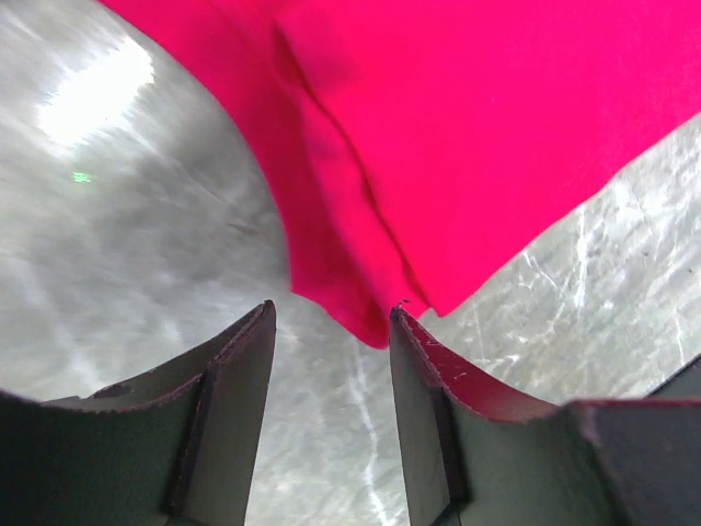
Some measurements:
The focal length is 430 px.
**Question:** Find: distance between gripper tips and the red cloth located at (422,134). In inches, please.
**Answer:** 3

